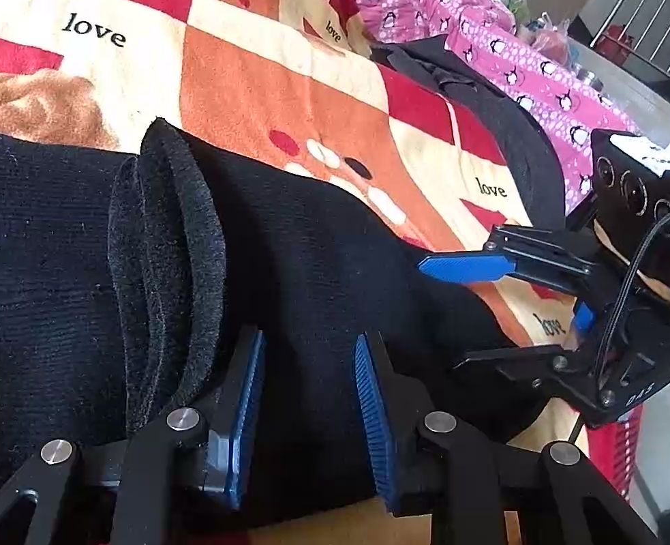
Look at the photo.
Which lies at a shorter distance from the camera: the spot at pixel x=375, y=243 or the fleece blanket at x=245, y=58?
the spot at pixel x=375, y=243
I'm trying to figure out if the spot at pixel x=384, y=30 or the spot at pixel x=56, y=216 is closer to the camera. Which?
the spot at pixel x=56, y=216
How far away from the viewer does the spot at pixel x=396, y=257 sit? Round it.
19 cm
